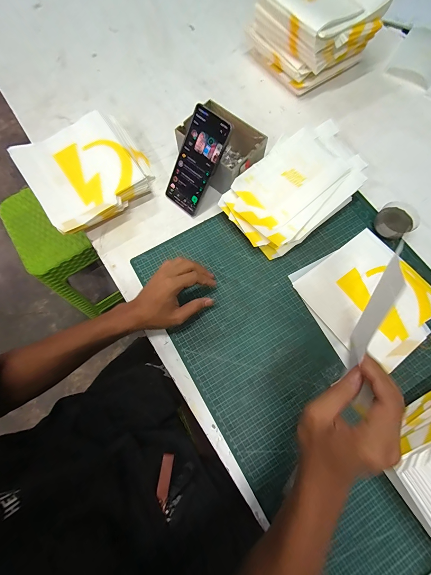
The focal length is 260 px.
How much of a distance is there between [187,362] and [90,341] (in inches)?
5.83

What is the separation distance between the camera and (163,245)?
0.482m

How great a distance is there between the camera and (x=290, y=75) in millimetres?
568

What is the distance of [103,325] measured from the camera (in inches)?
15.34

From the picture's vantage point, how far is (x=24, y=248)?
745 millimetres

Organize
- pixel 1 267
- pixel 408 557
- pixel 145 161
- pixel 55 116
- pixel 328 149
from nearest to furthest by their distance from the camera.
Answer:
pixel 408 557 → pixel 328 149 → pixel 145 161 → pixel 55 116 → pixel 1 267

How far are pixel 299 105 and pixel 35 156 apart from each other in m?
0.559

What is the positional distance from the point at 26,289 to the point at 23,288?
2.3 centimetres

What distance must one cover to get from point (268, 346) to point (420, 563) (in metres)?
0.327

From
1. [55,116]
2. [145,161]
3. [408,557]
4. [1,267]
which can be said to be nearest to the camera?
[408,557]

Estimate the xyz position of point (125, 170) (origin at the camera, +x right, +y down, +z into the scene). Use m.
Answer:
(-0.163, -0.211, 0.473)

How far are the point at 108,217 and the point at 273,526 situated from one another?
0.508 metres

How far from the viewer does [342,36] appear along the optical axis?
509mm

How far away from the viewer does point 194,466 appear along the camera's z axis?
0.502 meters

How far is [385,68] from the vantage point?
0.623 meters

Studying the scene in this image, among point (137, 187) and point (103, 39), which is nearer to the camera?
point (137, 187)

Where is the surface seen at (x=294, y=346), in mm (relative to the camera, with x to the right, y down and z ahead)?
(128, 95, 424)

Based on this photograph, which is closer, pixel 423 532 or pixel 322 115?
pixel 423 532

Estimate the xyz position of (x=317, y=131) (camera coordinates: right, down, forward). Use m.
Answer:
(0.187, -0.286, 0.482)

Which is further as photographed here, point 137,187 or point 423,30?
point 423,30

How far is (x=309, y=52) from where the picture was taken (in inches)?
20.33

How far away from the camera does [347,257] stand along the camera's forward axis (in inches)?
18.34

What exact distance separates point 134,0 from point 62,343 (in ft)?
2.970
